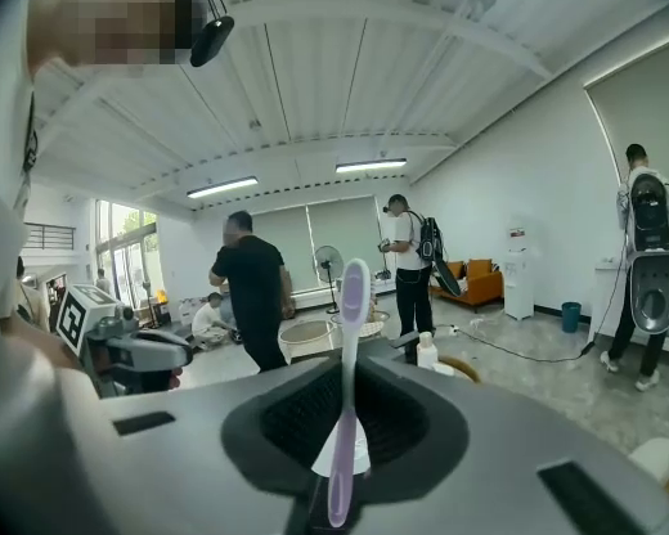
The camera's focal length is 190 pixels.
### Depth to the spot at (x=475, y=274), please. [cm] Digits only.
277.1

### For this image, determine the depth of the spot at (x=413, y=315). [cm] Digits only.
201.3

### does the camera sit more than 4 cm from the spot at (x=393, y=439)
yes

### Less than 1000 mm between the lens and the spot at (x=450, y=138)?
no

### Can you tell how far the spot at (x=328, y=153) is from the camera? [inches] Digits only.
106.4

